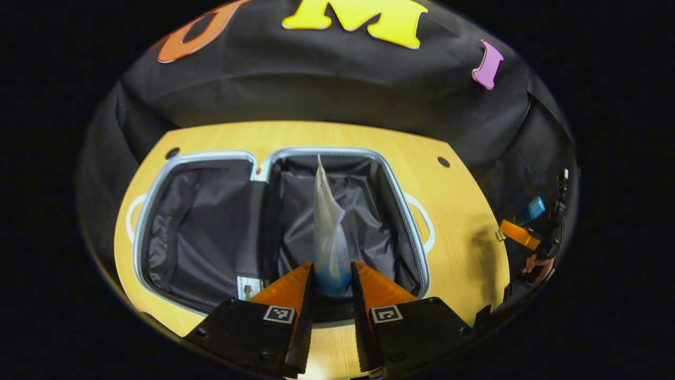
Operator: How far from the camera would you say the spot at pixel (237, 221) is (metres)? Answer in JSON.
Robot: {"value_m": 0.187}
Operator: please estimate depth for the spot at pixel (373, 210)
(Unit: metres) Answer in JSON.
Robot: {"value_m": 0.282}
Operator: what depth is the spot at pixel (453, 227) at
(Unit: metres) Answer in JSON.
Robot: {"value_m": 0.313}
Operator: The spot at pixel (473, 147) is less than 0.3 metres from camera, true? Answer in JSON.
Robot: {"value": false}
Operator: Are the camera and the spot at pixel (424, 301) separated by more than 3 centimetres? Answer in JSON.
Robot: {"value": true}
